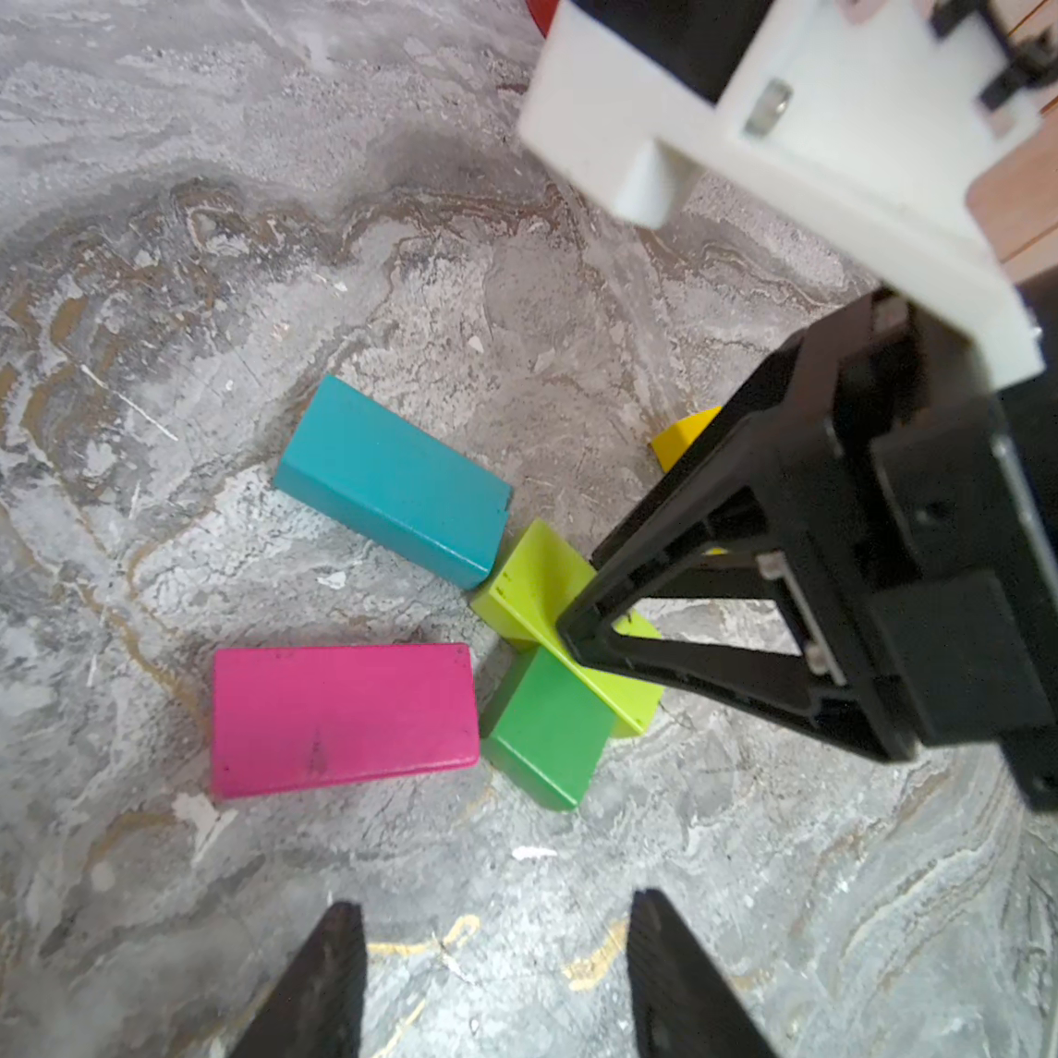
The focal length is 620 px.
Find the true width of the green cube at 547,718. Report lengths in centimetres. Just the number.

3.2

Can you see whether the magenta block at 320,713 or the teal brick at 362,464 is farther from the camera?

teal brick

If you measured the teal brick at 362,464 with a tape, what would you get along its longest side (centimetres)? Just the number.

5.8

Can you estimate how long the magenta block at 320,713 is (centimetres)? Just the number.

5.8

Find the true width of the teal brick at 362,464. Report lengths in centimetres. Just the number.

3.0

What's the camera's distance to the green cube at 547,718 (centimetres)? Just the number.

16.1

